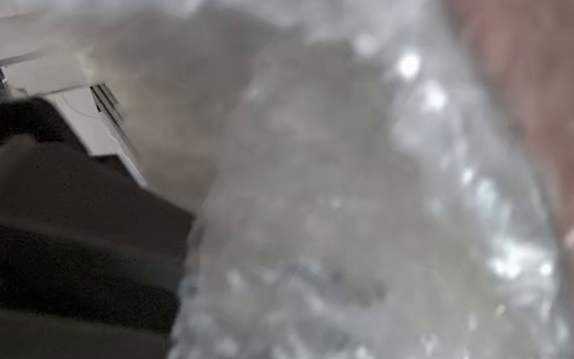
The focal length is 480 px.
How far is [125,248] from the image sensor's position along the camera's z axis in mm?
99

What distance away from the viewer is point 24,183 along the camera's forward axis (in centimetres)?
10.9

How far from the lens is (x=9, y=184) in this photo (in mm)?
109

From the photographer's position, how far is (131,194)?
106mm

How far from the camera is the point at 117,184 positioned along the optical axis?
0.108m
